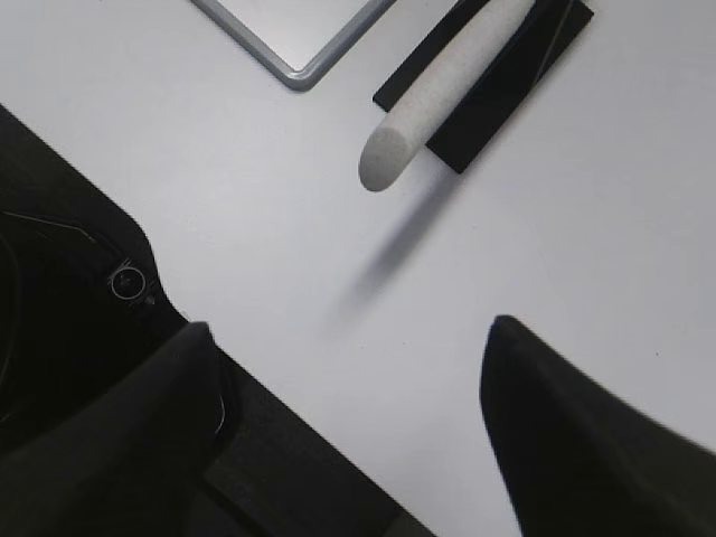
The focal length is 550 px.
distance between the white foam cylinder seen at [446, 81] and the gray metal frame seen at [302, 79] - 0.16 m
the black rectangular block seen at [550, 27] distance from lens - 0.32 m
